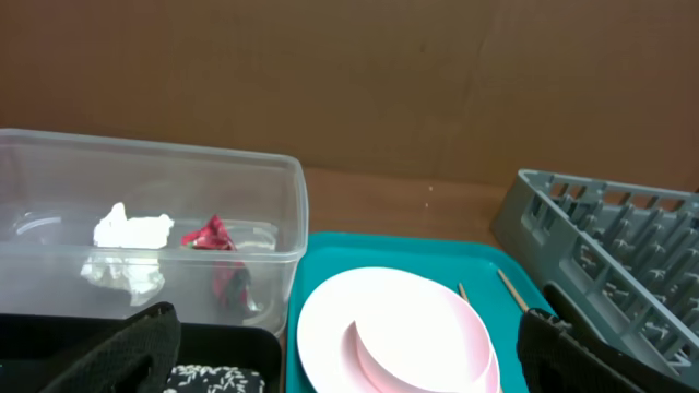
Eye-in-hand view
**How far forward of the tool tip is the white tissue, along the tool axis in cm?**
about 14.7 centimetres

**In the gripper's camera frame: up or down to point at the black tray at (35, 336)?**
down

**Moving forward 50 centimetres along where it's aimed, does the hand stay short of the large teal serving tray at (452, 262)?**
no

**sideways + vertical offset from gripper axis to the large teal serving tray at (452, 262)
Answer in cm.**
right 13.6 centimetres and down 21.5 centimetres

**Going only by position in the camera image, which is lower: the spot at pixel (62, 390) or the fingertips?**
the spot at pixel (62, 390)

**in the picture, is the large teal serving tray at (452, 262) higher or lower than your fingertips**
higher

